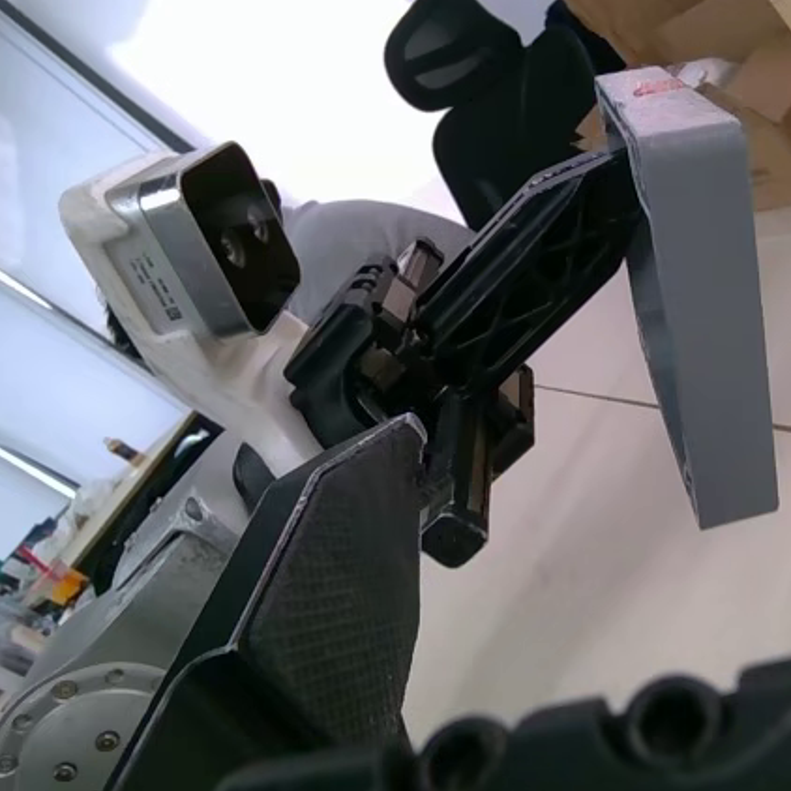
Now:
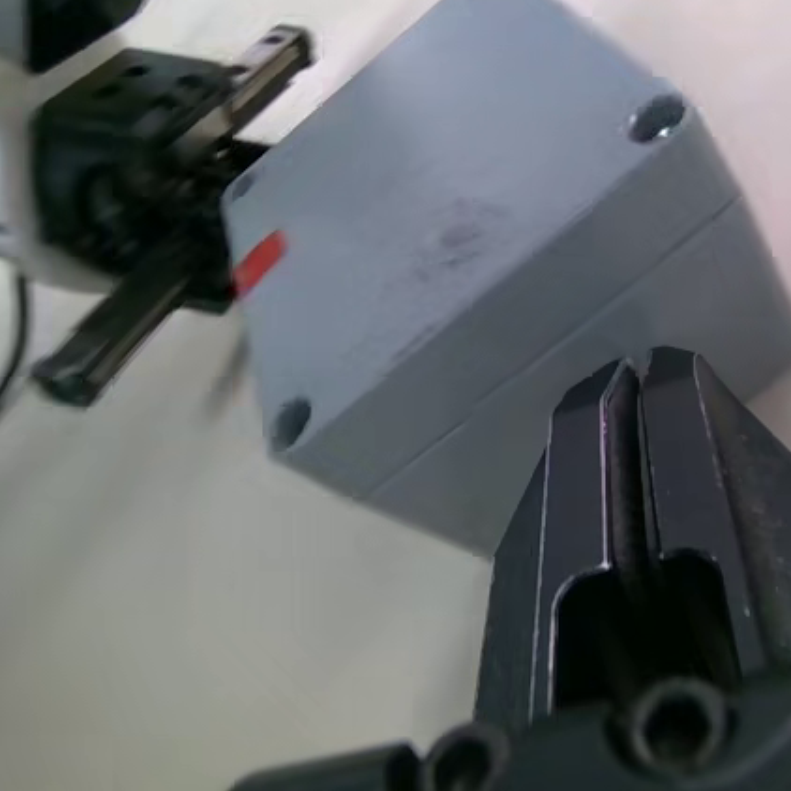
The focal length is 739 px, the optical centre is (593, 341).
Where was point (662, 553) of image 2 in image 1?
on the gripper
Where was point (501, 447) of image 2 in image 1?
out of view
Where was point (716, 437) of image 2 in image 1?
on the gripper
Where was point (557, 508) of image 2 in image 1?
on the gripper
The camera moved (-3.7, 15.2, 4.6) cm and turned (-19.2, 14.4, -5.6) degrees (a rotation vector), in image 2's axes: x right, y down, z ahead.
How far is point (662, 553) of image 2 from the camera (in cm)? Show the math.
In image 1: it moves with the camera, so can't triangulate
Depth by eye ~ 6.3 cm
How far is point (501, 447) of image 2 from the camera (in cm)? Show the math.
In image 1: out of view, so can't triangulate
Depth by eye ~ 10.2 cm
